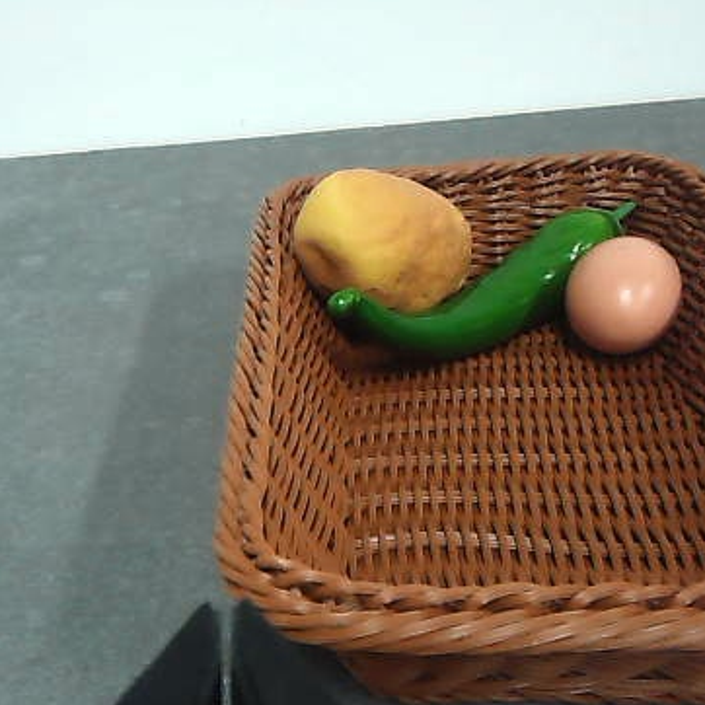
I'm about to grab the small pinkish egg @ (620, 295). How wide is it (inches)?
1.8 in wide.
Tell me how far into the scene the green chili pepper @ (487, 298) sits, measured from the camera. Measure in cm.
Approximately 36.8 cm.
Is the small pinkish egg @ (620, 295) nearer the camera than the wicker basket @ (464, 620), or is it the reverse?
The wicker basket, it seems.
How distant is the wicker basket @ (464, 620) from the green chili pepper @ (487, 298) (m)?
That's roughly 0.205 m.
